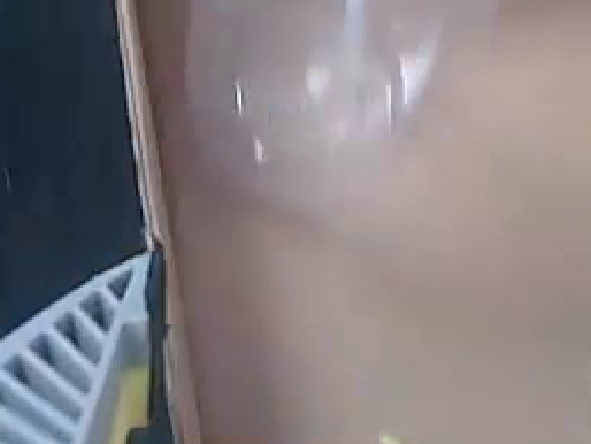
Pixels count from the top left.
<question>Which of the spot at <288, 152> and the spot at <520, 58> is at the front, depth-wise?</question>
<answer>The spot at <288, 152></answer>
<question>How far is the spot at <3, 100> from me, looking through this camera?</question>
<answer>About 206 millimetres</answer>
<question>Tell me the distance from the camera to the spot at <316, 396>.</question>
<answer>About 197 millimetres</answer>
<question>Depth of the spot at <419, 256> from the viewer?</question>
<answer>About 206 millimetres</answer>
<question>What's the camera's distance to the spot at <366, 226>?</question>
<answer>About 207 millimetres</answer>
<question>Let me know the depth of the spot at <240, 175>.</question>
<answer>About 204 millimetres</answer>
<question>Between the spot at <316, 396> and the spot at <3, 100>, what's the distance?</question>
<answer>About 84 millimetres</answer>
